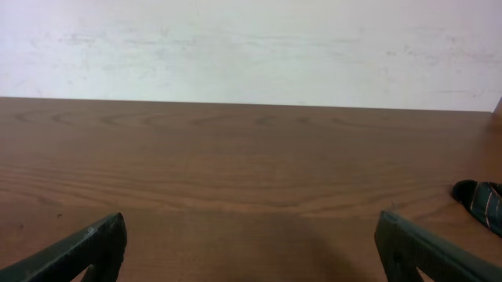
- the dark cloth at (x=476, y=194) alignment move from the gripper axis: Right 286 millimeters, down 124 millimeters
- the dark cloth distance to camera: 318 millimeters
